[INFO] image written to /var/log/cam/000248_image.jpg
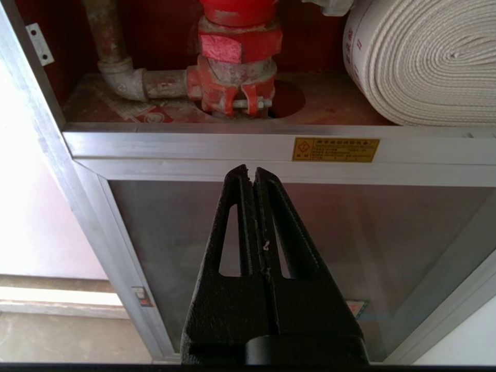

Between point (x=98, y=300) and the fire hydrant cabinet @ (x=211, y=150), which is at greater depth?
In terms of distance to the camera, between point (x=98, y=300) and the fire hydrant cabinet @ (x=211, y=150) the larger belongs to point (x=98, y=300).
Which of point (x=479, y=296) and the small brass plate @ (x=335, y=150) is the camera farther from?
As for point (x=479, y=296) and the small brass plate @ (x=335, y=150), the farther away is point (x=479, y=296).
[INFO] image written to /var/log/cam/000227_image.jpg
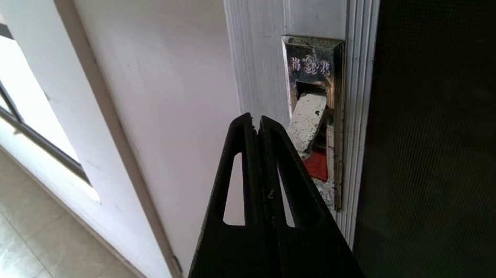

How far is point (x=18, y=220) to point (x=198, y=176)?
The direct distance between point (x=18, y=220) and point (x=198, y=176) works out to 77.0 inches.
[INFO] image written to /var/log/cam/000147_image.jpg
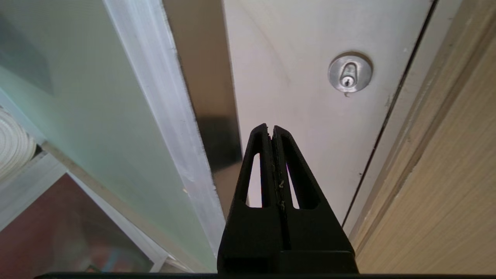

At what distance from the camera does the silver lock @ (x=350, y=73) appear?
The estimated depth of the silver lock @ (x=350, y=73) from the camera is 11.4 inches.
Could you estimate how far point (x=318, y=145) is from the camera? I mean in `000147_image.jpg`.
The camera sees point (x=318, y=145) at a depth of 15.3 inches.
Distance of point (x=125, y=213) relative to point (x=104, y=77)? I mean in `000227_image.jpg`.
Going straight from point (x=104, y=77) to point (x=125, y=213) covers 23.9 inches.
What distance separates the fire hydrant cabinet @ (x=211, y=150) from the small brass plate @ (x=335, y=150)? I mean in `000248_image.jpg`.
Measured point to point, the fire hydrant cabinet @ (x=211, y=150) and the small brass plate @ (x=335, y=150) are 5.4 inches apart.
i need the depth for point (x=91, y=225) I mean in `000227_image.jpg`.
Seen from the camera, point (x=91, y=225) lies at a depth of 72.1 inches.
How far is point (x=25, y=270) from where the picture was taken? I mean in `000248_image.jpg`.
From where the picture was taken, point (x=25, y=270) is about 40.4 inches away.
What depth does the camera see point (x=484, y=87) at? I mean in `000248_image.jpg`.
The scene depth at point (x=484, y=87) is 14.0 inches.
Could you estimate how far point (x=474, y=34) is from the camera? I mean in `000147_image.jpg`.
The camera's distance to point (x=474, y=34) comes out to 4.5 inches.
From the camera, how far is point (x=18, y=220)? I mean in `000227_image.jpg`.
Point (x=18, y=220) has a depth from the camera of 81.7 inches.
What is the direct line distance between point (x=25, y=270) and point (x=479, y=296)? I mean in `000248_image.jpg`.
The distance of point (x=25, y=270) from point (x=479, y=296) is about 46.9 inches.
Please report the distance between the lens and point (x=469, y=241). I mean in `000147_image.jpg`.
Point (x=469, y=241) has a depth from the camera of 7.3 inches.
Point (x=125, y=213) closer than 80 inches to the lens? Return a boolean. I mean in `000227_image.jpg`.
True
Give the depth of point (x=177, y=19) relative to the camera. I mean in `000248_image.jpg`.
The estimated depth of point (x=177, y=19) from the camera is 16.5 inches.
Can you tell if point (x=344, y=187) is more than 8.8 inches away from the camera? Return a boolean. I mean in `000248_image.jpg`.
True
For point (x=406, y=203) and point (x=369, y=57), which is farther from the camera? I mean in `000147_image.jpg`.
Given point (x=406, y=203) and point (x=369, y=57), the farther one from the lens is point (x=369, y=57).
